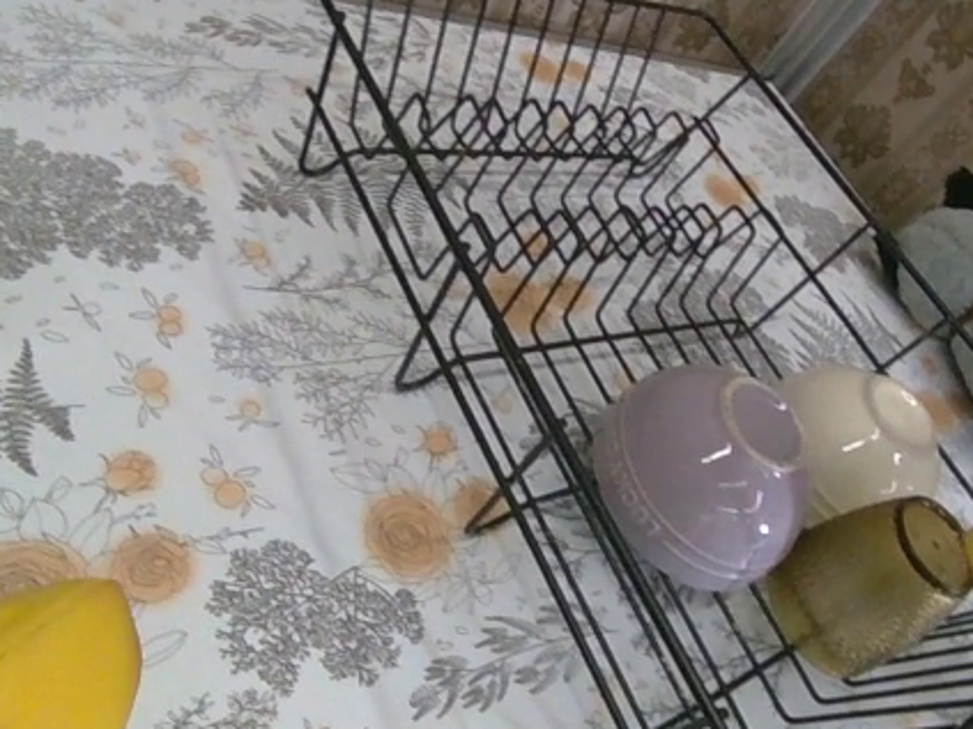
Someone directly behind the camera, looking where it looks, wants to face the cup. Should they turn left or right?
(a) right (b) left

(a) right

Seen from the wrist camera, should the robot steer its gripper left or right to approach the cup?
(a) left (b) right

(b) right

